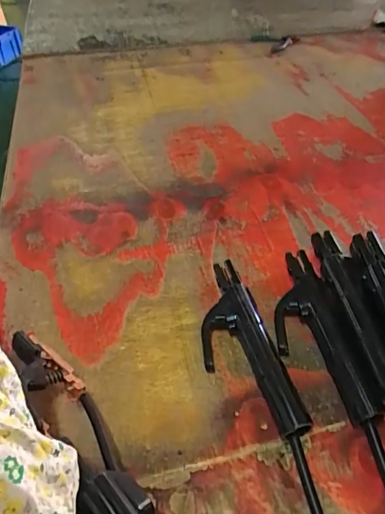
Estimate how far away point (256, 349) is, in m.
0.378
